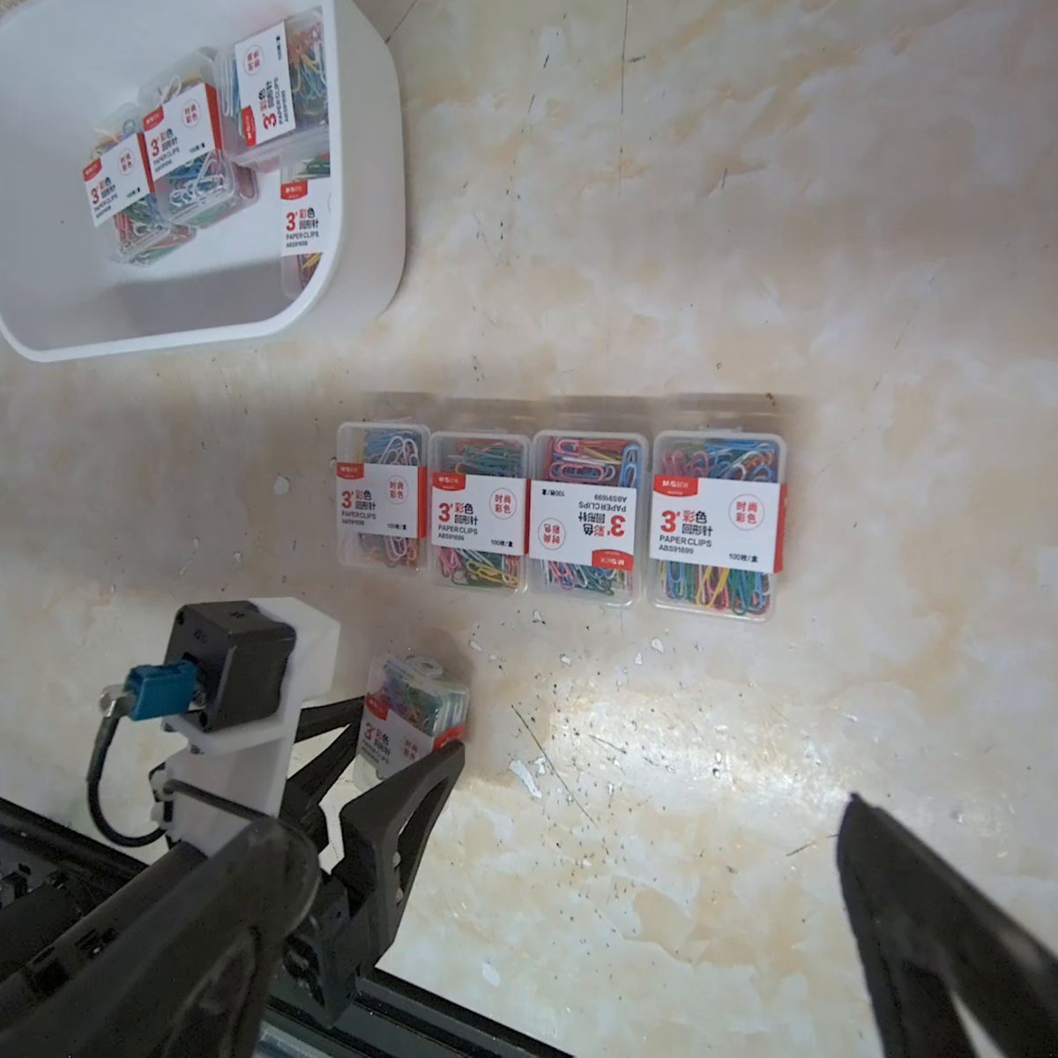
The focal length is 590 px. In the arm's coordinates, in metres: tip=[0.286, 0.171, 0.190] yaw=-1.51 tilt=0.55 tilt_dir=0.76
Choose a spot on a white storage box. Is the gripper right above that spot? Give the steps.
White storage box: pixel (12, 273)
Where the gripper would land: (718, 614)
Error right in the picture ≈ -0.377 m
Error up in the picture ≈ 0.158 m
Picture right, in the arm's axes = (cos(yaw), sin(yaw)) = (cos(-1.51), sin(-1.51)) = (0.061, -0.998)
Picture up, in the arm's axes = (-sin(yaw), cos(yaw)) = (0.998, 0.061)
Move = error right × picture right + error up × picture up = -0.377 × (0.061, -0.998) + 0.158 × (0.998, 0.061) = (0.135, 0.386) m
Goal = tip + move = (0.286, 0.171) + (0.135, 0.386) = (0.421, 0.557) m
Length of the move = √(0.135² + 0.386²) = 0.409 m
Lined up (within 0.02 m)? 0.409 ≥ 0.02, so no
